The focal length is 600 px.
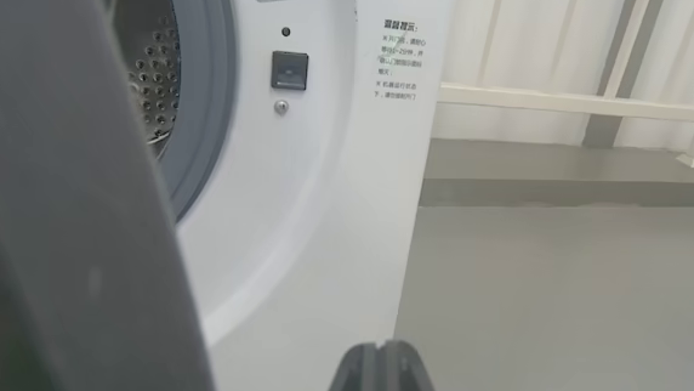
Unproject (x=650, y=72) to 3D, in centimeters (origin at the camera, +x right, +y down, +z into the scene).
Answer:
(74.2, -30.0, 143.2)

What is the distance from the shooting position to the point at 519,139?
5.416 ft

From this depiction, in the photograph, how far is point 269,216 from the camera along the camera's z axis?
0.401 m

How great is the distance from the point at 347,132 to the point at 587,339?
0.742m

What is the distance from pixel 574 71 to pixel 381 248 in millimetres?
1214

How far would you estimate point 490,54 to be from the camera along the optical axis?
1387 millimetres

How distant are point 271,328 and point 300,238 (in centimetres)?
7.3

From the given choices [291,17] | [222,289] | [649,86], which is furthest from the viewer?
[649,86]

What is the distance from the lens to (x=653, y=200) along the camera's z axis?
4.876 ft

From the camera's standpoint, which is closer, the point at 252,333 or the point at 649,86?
the point at 252,333

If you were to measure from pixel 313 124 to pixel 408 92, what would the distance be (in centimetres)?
6.2

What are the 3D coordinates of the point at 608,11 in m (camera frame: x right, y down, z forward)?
(0.609, -0.427, 1.387)

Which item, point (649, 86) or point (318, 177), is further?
point (649, 86)

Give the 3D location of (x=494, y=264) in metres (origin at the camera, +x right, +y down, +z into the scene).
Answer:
(0.286, 0.136, 1.136)

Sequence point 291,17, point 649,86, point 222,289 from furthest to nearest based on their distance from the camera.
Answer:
1. point 649,86
2. point 222,289
3. point 291,17

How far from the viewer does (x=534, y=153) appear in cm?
156.8

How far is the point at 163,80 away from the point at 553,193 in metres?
1.238

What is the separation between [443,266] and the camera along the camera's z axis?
1106 millimetres

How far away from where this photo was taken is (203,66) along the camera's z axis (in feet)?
1.134

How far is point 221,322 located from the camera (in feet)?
1.369

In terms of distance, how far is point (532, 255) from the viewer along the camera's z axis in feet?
3.872

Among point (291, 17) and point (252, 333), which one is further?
point (252, 333)

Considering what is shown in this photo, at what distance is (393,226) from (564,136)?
138.0cm
